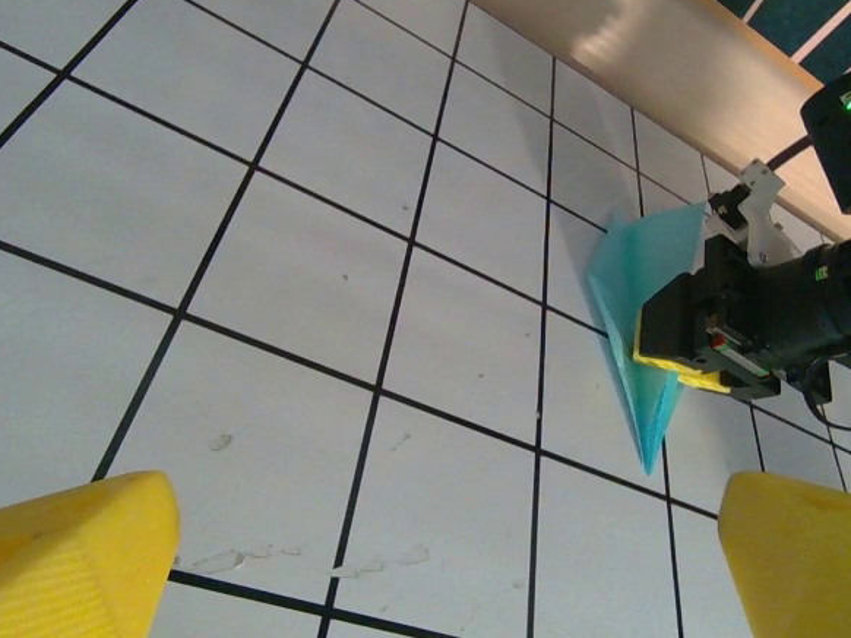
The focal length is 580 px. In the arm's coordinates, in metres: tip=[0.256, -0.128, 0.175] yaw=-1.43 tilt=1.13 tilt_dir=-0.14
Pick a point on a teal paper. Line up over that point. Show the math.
Teal paper: pixel (641, 253)
Where the gripper would land: (213, 596)
Gap right in the picture: about 0.258 m
Gap up in the picture: about 0.245 m
Picture right, in the arm's axes = (cos(yaw), sin(yaw)) = (cos(-1.43), sin(-1.43)) = (0.140, -0.990)
Picture up, in the arm's axes = (-sin(yaw), cos(yaw)) = (0.990, 0.140)
Move = gap right * picture right + gap up * picture up = 0.258 * (0.140, -0.990) + 0.245 * (0.990, 0.140) = (0.279, -0.221) m
New position = tip + move = (0.256, -0.128) + (0.279, -0.221) = (0.535, -0.349) m
Distance to move = sqrt(0.279^2 + (-0.221)^2) = 0.356 m
Lined up before the move (within 0.02 m)? 0.356 >= 0.02, so no
